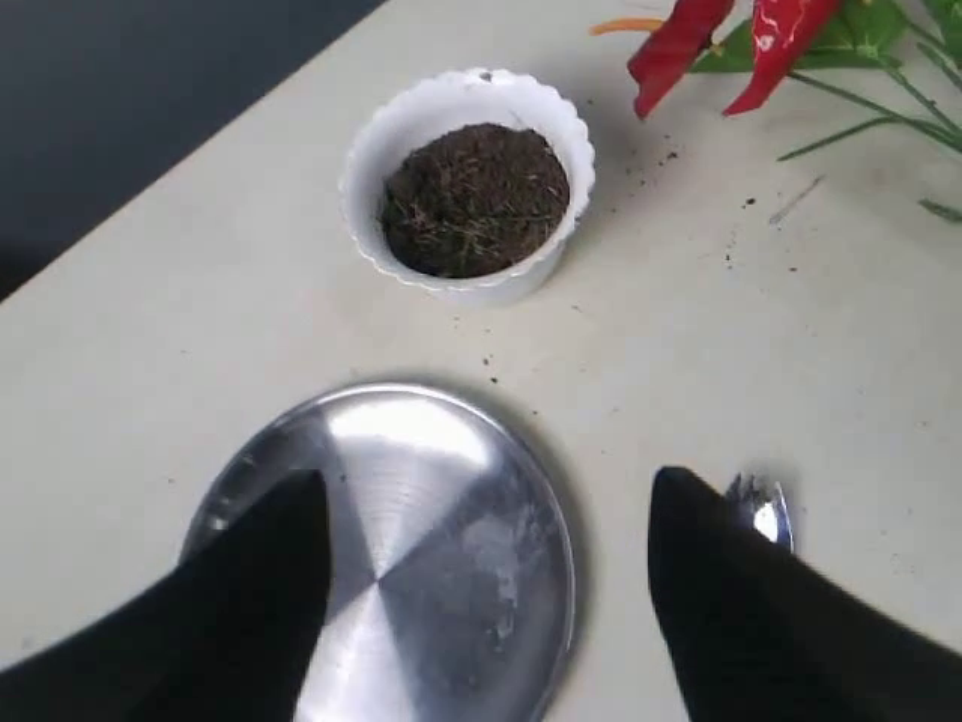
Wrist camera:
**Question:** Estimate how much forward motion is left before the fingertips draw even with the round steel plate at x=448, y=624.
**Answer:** Looks like 18.5cm.

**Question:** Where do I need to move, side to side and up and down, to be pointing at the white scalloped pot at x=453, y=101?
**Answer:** Move the gripper 1.5cm left and 4.6cm up.

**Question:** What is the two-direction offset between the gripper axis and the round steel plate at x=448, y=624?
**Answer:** Shift 1.6cm left and 18.9cm down.

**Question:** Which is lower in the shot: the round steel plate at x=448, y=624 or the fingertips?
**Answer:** In the shot, the round steel plate at x=448, y=624 appears lower than the fingertips.

